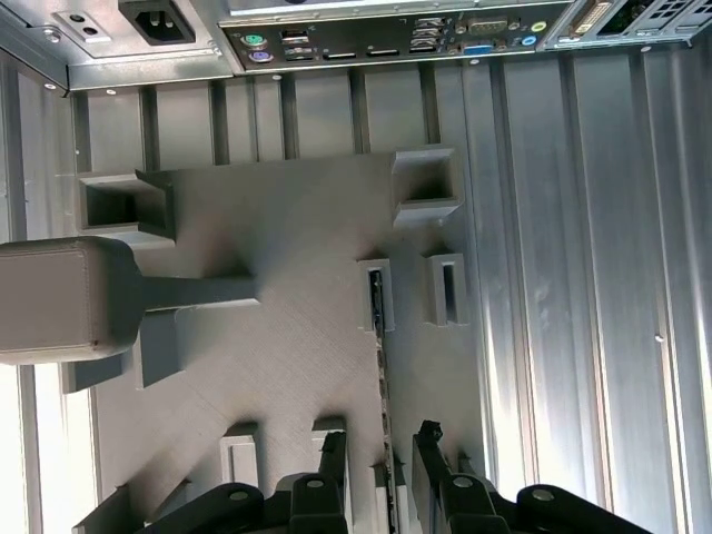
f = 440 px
Operator: please estimate depth for the small slotted holder at pixel column 377, row 294
Give it in mm.
Robot: 216
Operator: Less than 100mm from the camera: is that where pixel column 405, row 231 is? Return a boolean.
Robot: false
Operator: camera to the grey fixture plate at pixel column 277, row 221 distance pls
Give it in mm.
Robot: 240
Operator: Does pixel column 210, row 26 or pixel column 213, row 177 sit farther from the camera?
Robot: pixel column 213, row 177
Operator: Please determine how far apart the grey fixture plate at pixel column 277, row 221 and pixel column 210, row 26 are. Give it in mm.
Robot: 96
Operator: Range to pixel column 305, row 405? Give it in mm.
Robot: 237
